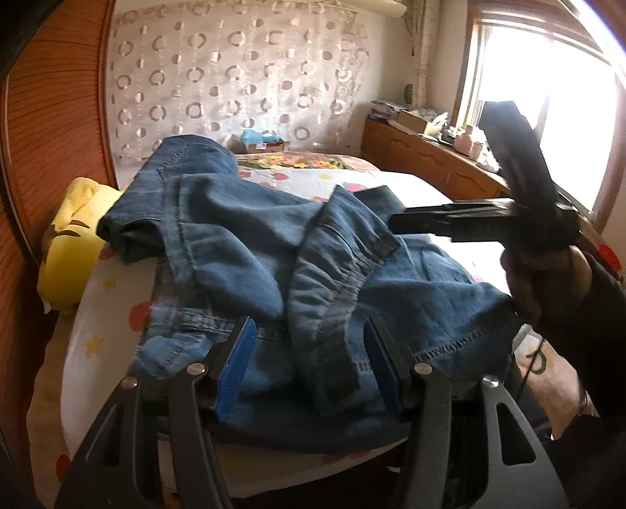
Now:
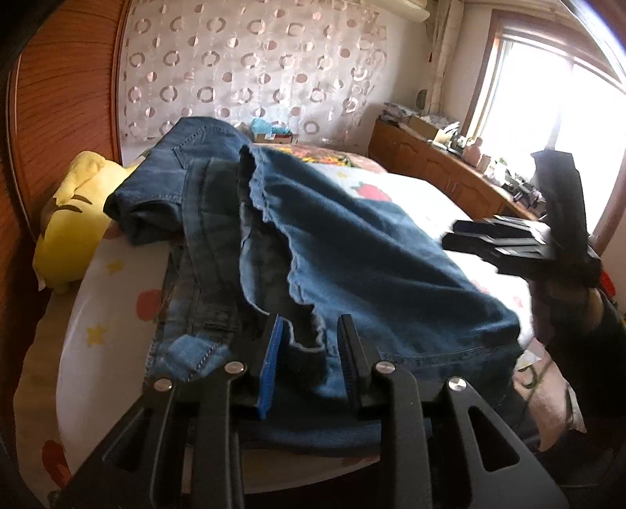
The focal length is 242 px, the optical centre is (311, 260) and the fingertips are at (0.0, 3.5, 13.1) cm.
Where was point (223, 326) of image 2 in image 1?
[196, 327]
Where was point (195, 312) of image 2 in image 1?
[173, 316]
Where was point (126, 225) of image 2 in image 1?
[116, 245]
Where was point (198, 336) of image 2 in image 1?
[173, 337]
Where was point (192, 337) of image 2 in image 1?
[165, 338]
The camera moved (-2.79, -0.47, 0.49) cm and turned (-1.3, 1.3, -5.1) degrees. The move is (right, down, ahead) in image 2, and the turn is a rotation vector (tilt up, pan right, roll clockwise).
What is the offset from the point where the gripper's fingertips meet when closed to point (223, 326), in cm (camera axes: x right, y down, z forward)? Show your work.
Match in image 1: (196, 327)
Lens distortion: too large to triangulate
Depth by eye ≈ 12.8 cm
Right of the camera ≈ -5.0 cm
Down from the camera ≈ 3.8 cm
Offset = (right, down, depth) - fingertips = (-5.0, 3.8, 12.8) - (0.0, 3.5, 13.1) = (-5.0, 0.3, -0.3) cm
Between the fingers? maybe
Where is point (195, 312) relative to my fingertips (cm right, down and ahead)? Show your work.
Match in image 1: (173, 316)
Lens distortion: too large to triangulate
Depth by eye ≈ 13.3 cm
Right of the camera ≈ -7.1 cm
Down from the camera ≈ 3.2 cm
Offset = (right, down, depth) - fingertips = (-7.1, 3.2, 13.3) - (0.0, 3.5, 13.1) = (-7.1, -0.3, 0.2) cm
Between the fingers? no
